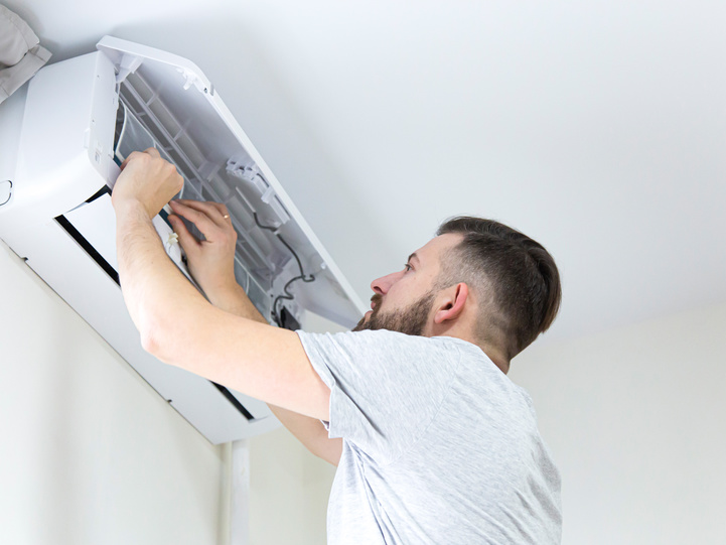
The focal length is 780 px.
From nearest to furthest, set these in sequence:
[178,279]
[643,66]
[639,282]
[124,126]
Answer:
[178,279]
[124,126]
[643,66]
[639,282]

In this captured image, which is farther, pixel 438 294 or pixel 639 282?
pixel 639 282

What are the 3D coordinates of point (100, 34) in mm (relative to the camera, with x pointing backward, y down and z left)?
(-1368, -418, 462)

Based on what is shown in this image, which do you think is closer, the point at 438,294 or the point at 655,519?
the point at 438,294

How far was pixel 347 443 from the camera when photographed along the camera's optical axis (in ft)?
3.62

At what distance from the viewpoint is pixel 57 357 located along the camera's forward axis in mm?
1315

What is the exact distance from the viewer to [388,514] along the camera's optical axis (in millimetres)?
1079

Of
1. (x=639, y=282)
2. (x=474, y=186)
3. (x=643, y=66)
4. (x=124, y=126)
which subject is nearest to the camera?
(x=124, y=126)

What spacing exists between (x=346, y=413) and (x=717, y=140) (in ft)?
4.02

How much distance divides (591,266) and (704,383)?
486 mm

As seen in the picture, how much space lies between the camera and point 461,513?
3.45 ft

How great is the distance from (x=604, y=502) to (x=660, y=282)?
635mm

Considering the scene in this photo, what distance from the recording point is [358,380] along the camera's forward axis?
39.6 inches

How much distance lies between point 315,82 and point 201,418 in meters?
0.77

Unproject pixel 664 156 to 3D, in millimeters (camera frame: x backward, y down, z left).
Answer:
(-1796, -265, -689)

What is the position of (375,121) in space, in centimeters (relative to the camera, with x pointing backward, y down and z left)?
(-165, -32, -3)

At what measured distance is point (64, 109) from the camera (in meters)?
1.24

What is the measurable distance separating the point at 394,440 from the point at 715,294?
1618 mm

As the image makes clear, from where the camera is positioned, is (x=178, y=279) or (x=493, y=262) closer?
(x=178, y=279)

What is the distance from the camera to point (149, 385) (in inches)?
63.3

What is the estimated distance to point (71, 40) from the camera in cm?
136

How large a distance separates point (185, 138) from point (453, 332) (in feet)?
2.01

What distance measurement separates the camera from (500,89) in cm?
159
